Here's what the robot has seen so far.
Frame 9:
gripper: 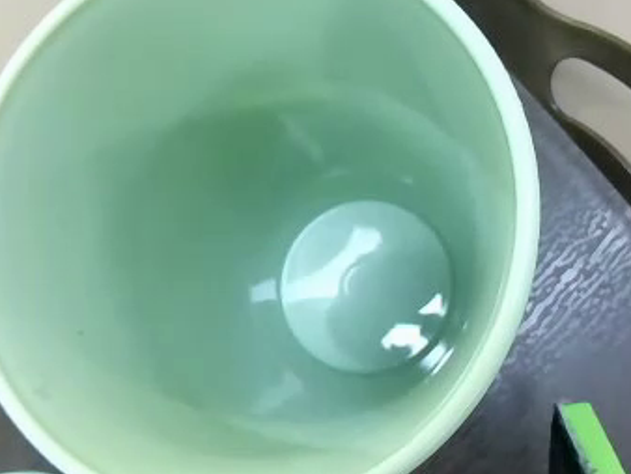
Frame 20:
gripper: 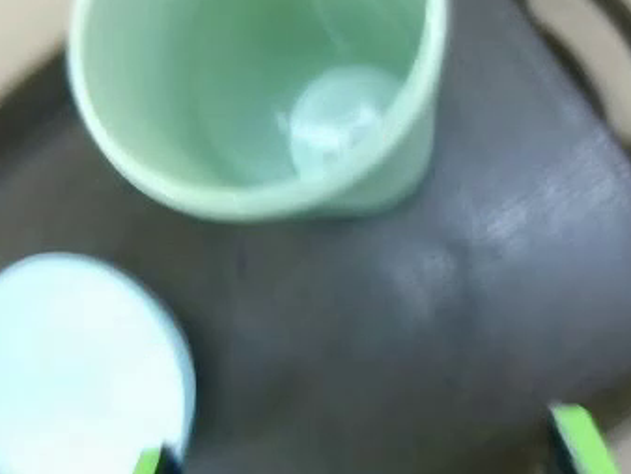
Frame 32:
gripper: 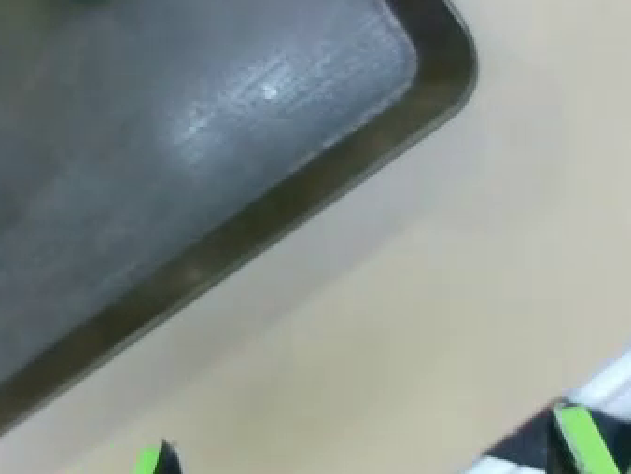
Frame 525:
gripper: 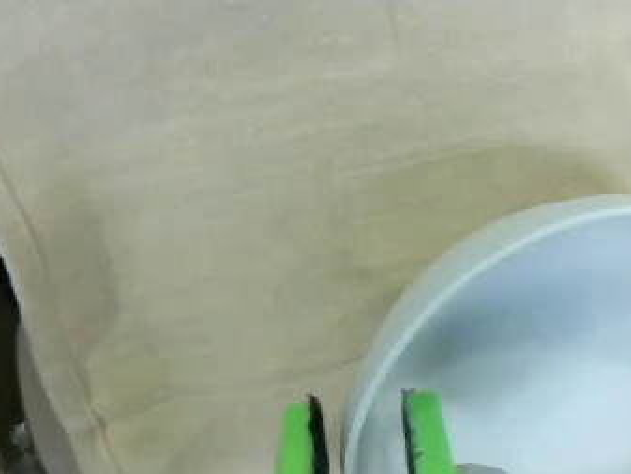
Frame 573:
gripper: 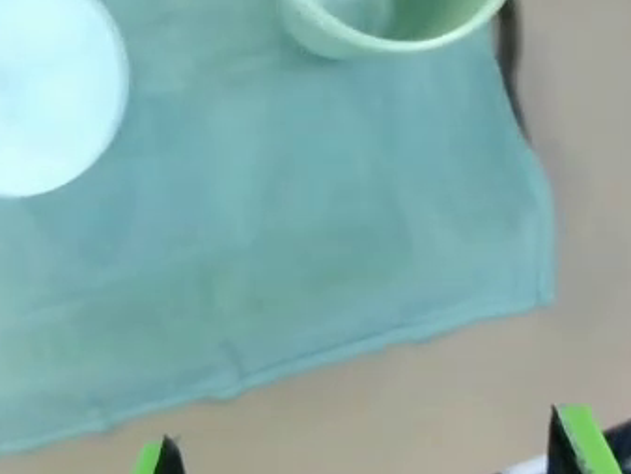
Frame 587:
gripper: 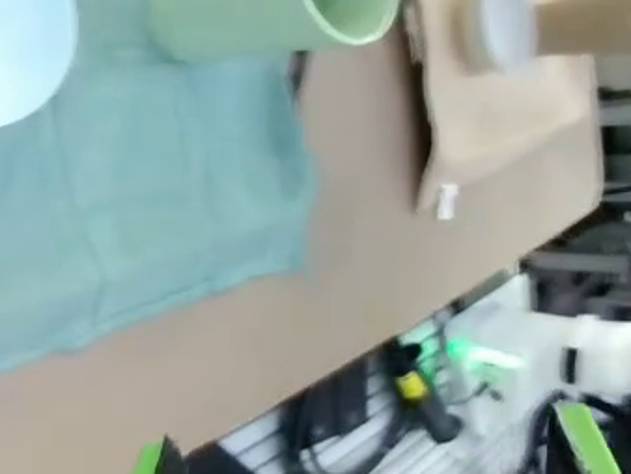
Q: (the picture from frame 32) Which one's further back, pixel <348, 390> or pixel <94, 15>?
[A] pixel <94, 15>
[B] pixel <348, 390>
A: [B]
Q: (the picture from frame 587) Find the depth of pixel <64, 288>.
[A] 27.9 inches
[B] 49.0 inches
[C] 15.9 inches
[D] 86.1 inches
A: [C]
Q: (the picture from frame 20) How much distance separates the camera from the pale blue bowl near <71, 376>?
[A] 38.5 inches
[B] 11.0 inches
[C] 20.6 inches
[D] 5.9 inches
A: [B]
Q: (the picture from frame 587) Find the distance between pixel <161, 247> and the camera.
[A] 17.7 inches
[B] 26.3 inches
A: [A]
